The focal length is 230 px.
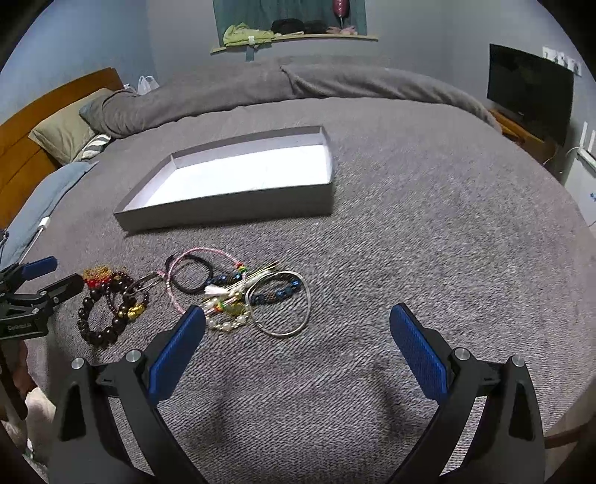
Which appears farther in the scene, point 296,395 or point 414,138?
point 414,138

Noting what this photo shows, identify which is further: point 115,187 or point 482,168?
point 115,187

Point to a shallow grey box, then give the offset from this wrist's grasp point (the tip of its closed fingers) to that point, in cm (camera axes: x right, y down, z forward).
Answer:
[227,210], offset (-7.1, -7.2, 10.1)

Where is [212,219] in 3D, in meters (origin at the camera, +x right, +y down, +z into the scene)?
(-0.091, -0.027, 0.239)

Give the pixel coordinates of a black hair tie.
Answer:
[192,273]

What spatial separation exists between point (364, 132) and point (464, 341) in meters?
0.39

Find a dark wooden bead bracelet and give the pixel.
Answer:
[98,327]

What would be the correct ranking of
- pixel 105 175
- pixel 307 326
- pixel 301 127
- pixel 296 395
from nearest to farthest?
pixel 296 395 → pixel 307 326 → pixel 301 127 → pixel 105 175

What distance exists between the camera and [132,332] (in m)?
0.15

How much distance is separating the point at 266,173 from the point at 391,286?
9.02 inches

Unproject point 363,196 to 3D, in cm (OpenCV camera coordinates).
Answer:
(7.6, -5.3, 24.4)

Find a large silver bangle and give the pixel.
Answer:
[281, 303]

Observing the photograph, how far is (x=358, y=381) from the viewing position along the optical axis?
12.8 centimetres

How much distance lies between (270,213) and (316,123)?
330mm

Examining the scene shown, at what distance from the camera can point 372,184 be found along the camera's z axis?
25.9 cm

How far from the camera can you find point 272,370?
13.7 cm

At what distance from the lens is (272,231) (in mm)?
220

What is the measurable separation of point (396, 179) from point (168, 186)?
0.36m

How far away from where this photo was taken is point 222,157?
1.239 ft

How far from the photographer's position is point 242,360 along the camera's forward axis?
0.14 metres

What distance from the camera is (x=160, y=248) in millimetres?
229
